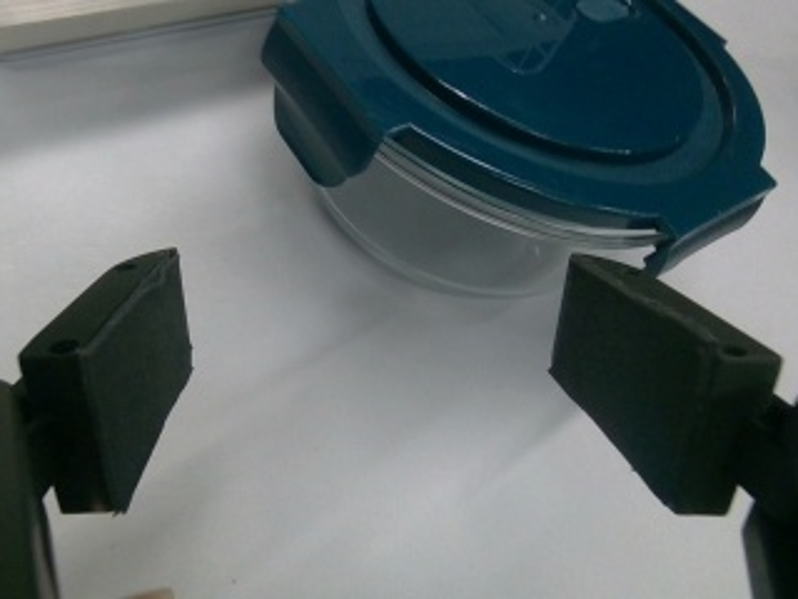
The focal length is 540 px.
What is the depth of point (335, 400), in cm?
15.9
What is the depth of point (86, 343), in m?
0.072
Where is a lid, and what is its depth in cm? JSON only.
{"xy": [572, 106], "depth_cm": 14.2}
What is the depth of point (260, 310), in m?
0.169
